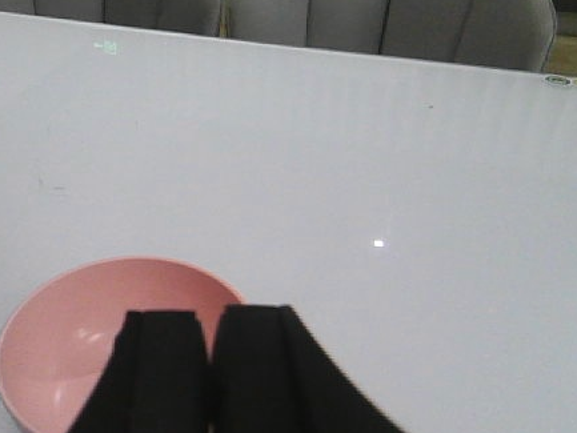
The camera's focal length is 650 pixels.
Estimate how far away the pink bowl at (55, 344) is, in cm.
35.9
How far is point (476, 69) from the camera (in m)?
0.78
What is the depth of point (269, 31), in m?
1.02
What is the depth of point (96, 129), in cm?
64.9
